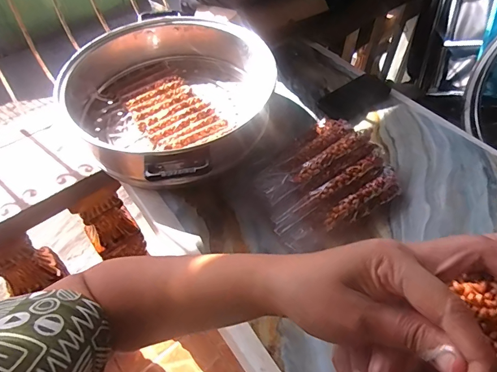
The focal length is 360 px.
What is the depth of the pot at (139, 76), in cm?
74.4
